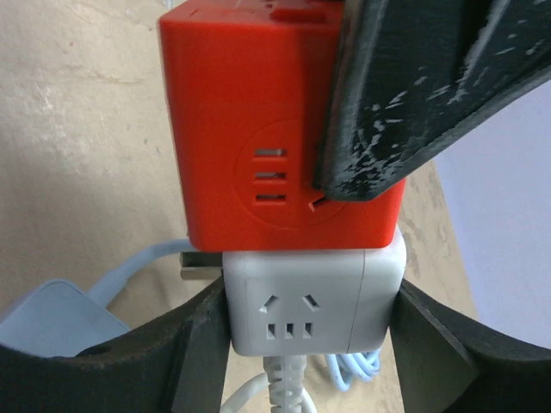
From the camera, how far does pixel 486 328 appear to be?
7.8 cm

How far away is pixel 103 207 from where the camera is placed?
0.19 meters

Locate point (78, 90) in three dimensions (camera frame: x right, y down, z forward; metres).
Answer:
(-0.097, -0.058, 0.198)

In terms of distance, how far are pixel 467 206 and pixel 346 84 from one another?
24.14 inches

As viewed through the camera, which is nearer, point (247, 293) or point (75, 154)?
point (247, 293)

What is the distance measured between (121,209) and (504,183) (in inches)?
22.32

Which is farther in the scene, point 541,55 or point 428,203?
point 428,203

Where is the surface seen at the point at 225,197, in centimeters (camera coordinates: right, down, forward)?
(-1.2, -0.2, 9.3)

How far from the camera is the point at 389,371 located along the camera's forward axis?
347mm

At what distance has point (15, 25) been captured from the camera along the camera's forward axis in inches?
7.24

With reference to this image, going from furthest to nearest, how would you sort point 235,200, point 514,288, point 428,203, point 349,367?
1. point 514,288
2. point 428,203
3. point 349,367
4. point 235,200

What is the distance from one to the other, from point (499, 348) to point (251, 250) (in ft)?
0.21

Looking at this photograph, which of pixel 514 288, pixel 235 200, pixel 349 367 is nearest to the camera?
pixel 235 200

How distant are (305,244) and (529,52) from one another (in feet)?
0.22

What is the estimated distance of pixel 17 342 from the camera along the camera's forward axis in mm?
154

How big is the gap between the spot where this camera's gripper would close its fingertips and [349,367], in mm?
175

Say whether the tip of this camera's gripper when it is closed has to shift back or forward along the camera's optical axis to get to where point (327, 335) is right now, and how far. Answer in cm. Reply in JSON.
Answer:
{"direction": "back", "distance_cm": 2.4}

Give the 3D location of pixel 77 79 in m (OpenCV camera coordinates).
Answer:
(-0.098, -0.063, 0.198)

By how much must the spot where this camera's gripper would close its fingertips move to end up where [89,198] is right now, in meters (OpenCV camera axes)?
(-0.103, -0.032, 0.042)

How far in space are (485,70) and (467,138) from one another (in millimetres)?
594

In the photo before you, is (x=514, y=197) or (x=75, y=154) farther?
(x=514, y=197)

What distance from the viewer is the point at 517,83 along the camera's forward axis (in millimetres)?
65

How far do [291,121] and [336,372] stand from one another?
0.818ft

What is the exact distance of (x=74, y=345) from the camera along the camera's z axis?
0.17 meters

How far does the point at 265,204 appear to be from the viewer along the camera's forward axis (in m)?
0.10

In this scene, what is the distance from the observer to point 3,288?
159 mm

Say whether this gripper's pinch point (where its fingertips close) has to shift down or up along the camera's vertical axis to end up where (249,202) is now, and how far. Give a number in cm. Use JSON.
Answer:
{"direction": "up", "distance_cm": 2.9}
